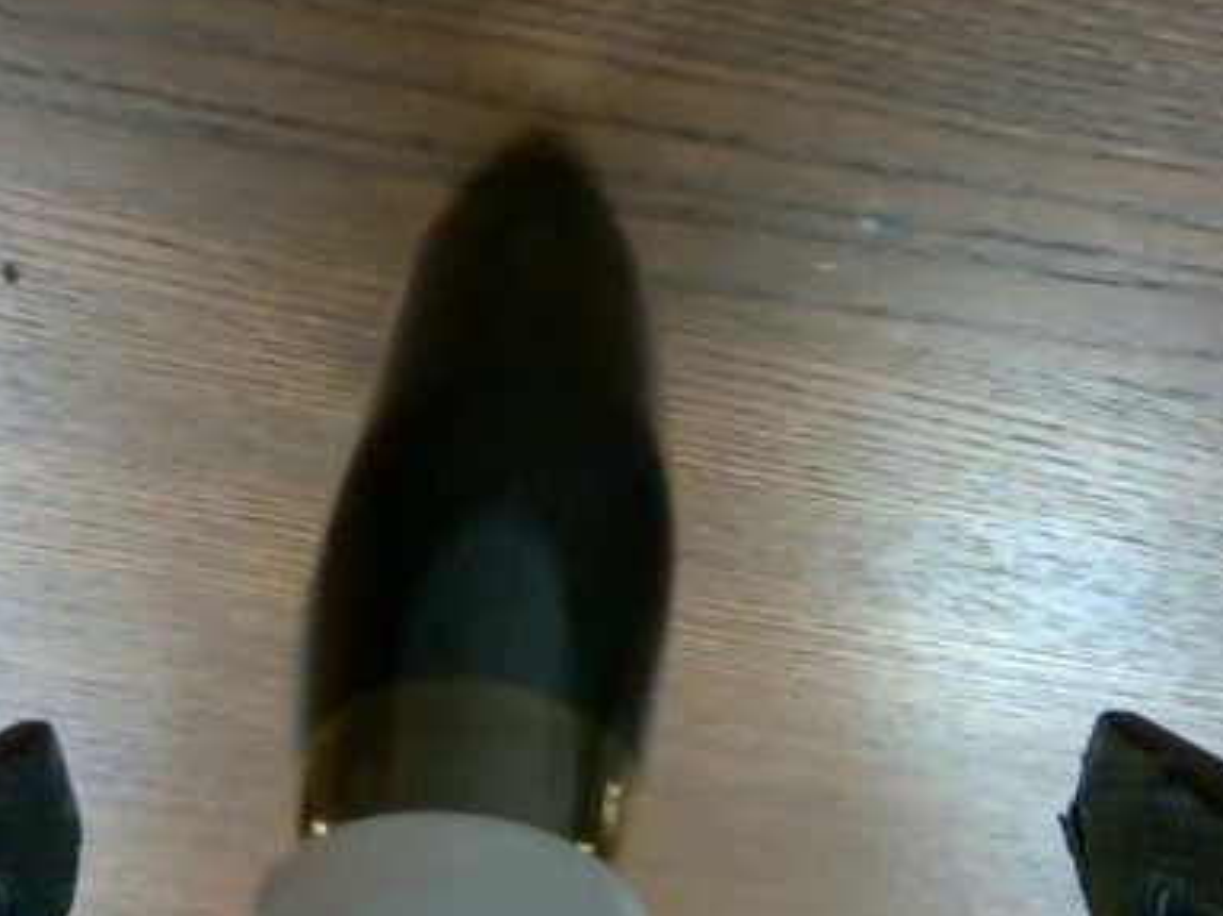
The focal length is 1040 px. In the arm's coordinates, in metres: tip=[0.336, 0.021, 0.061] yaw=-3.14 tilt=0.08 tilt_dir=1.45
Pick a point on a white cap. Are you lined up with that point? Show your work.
White cap: pixel (423, 895)
Where the gripper would land: (585, 379)
Offset right in the image: about -0.009 m
Offset up in the image: about 0.019 m, ignoring height (the point only appears below the landing spot because of the viewpoint)
Image right, in the arm's axes = (cos(yaw), sin(yaw)) = (cos(-3.14), sin(-3.14)) = (-1.000, -0.002)
Image up, in the arm's axes = (-sin(yaw), cos(yaw)) = (0.002, -1.000)
Move = offset right * image right + offset up * image up = -0.009 * (-1.000, -0.002) + 0.019 * (0.002, -1.000) = (0.009, -0.019) m
Target = tip + move = (0.336, 0.021) + (0.009, -0.019) = (0.345, 0.002) m
Length of the move = sqrt(0.009^2 + (-0.019)^2) = 0.021 m
Lined up (within 0.02 m)? 0.021 >= 0.02, so no
